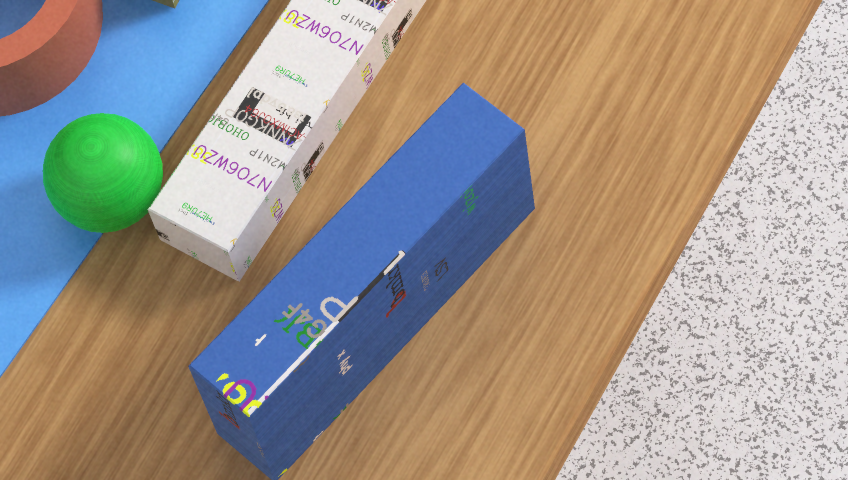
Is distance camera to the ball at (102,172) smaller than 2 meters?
Yep.

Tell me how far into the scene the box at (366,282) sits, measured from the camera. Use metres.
Approx. 1.31 meters.

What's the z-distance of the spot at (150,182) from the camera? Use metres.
Approx. 1.39 meters.

